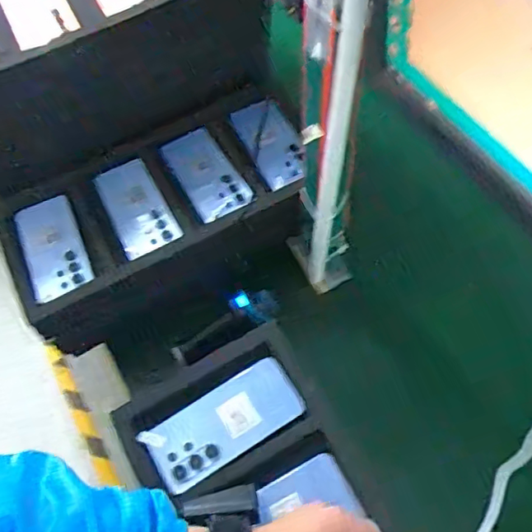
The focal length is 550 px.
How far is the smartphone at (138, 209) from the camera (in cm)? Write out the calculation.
Edge pixels: (116, 166), (157, 249)
Physical span across the line of sight ≈ 13.5 cm
Span in pixels = √((157 - 116)² + (249 - 166)²) = 93 px
Depth = focal length × physical span / span in pixels = 550 × 13.5 / 93 = 79.8 cm
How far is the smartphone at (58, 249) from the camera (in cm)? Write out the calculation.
Edge pixels: (36, 203), (67, 293)
Physical span across the line of sight ≈ 13.5 cm
Span in pixels = √((67 - 36)² + (293 - 203)²) = 95 px
Depth = focal length × physical span / span in pixels = 550 × 13.5 / 95 = 78.2 cm
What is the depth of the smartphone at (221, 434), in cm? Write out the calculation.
Edge pixels: (155, 466), (291, 383)
Physical span across the line of sight ≈ 18.0 cm
Span in pixels = √((291 - 155)² + (466 - 383)²) = 159 px
Depth = focal length × physical span / span in pixels = 550 × 18.0 / 159 = 62.3 cm
